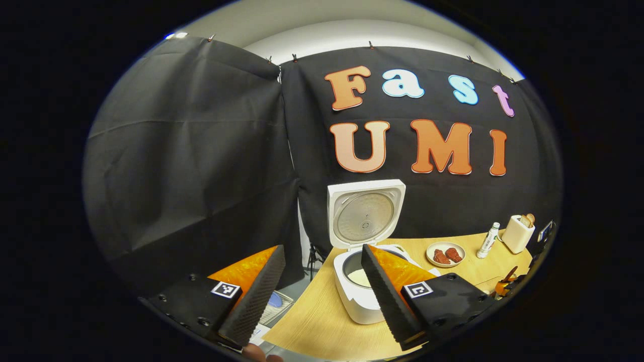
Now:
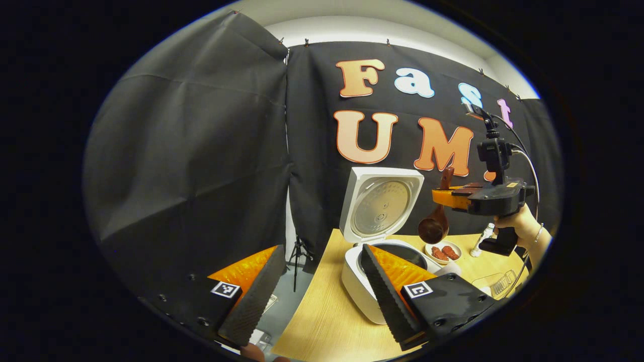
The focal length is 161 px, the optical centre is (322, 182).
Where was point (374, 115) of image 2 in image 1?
[366, 125]
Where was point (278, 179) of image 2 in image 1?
[286, 194]
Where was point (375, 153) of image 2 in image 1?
[372, 161]
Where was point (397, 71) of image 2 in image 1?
[384, 75]
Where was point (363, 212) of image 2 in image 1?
[345, 223]
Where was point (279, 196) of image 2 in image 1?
[290, 209]
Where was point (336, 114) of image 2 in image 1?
[331, 128]
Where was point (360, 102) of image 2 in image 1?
[352, 113]
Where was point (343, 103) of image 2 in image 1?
[337, 116]
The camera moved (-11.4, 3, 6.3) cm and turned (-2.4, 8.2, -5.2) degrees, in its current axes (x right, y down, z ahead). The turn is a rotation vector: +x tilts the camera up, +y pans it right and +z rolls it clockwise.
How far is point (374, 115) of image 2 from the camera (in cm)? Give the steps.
Match in image 1: (366, 125)
Lens distortion: too large to triangulate
Estimated depth: about 74.3 cm
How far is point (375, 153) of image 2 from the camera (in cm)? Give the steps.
Match in image 1: (372, 161)
Lens distortion: small
Without the rotation = (372, 161) rotated by (2.4, -8.2, 5.2) degrees = (350, 158)
Disparity in x = 350 - 375 = -25 px
Pixels from centre = 350 - 322 = 28 px
Depth = (focal length * move right - pixels from centre * move ahead) / disparity = (161 * (-11.4) - 28 * 6.3) / (-25) = (-1835.4 - 176.4) / (-25) = -2011.8 / (-25) = 80.5 cm
